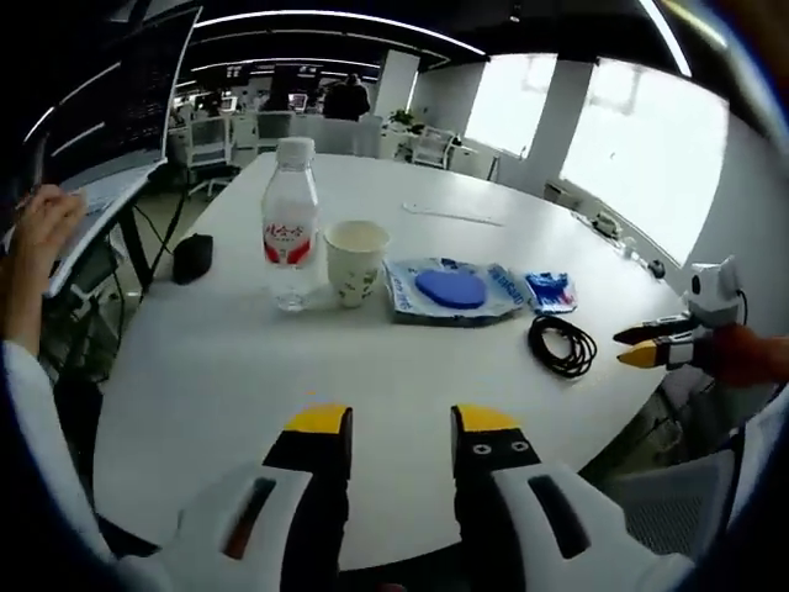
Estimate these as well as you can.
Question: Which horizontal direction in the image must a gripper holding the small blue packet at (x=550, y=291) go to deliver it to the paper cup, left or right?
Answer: left

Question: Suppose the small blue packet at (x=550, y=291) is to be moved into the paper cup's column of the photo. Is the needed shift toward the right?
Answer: no

